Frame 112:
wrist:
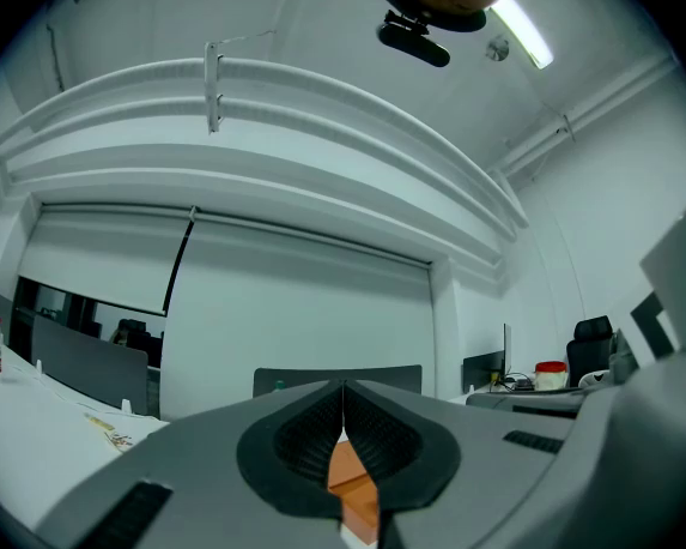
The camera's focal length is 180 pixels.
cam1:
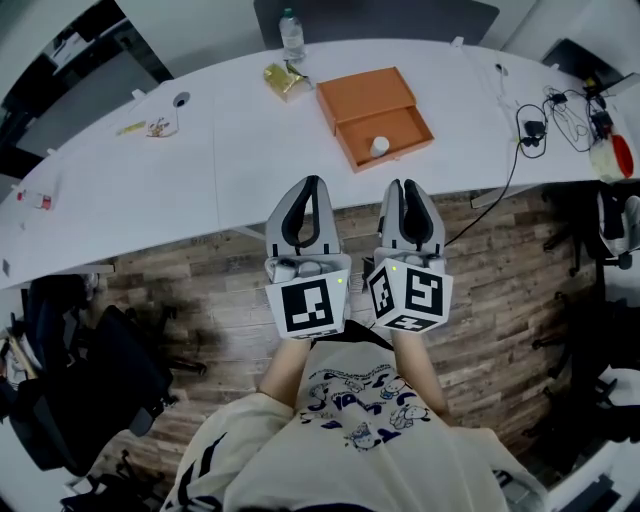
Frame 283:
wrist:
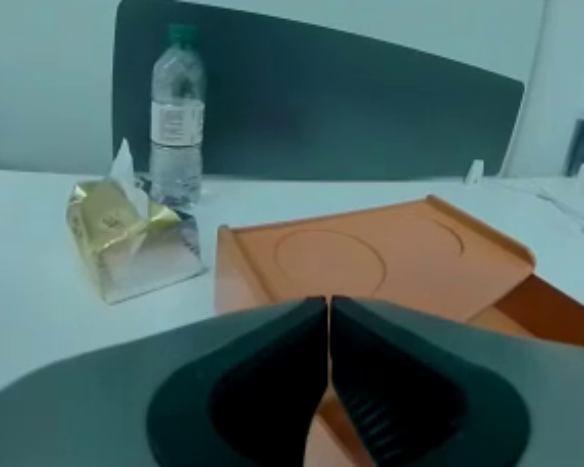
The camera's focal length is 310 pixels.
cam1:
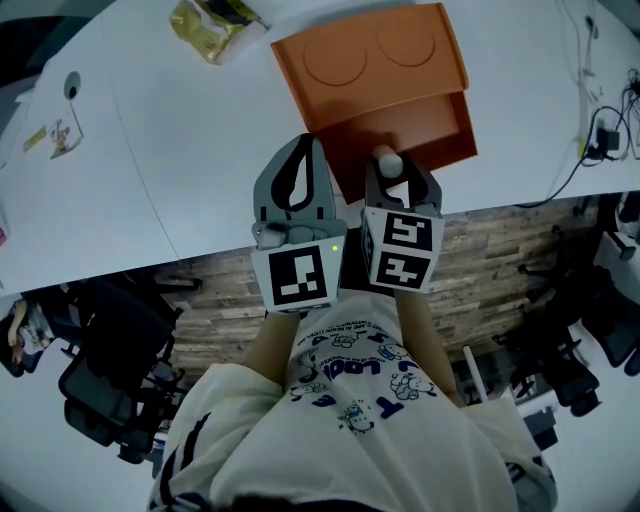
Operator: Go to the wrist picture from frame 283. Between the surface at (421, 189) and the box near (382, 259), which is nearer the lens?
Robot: the box near (382, 259)
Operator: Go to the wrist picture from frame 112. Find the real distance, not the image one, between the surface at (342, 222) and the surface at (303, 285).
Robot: about 0.45 m
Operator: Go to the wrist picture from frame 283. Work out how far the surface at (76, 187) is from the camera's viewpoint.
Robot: about 0.29 m
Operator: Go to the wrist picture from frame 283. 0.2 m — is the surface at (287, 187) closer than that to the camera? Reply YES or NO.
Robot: NO
